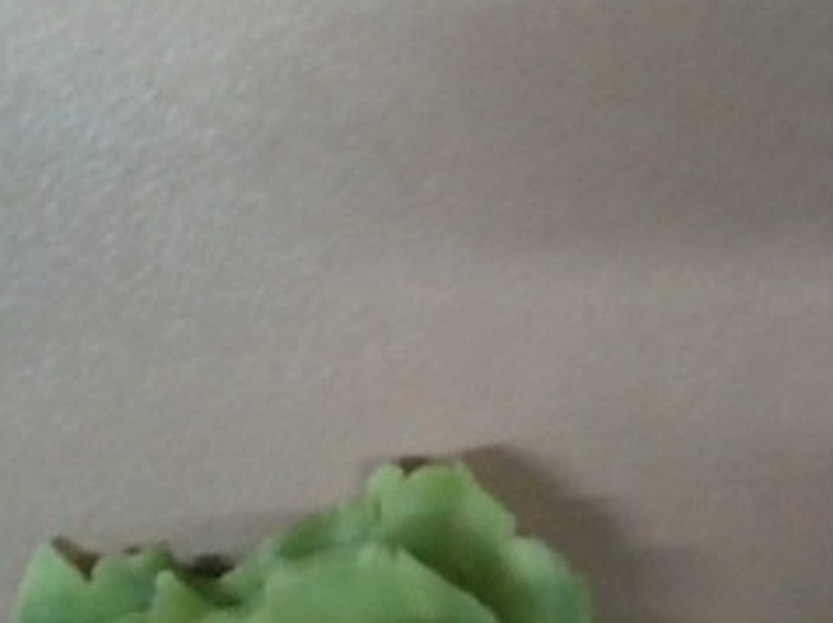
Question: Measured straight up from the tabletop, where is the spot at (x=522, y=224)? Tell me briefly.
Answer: Its height is 0.0 cm.

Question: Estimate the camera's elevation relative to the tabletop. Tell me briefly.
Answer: The camera is at 15.0 cm.

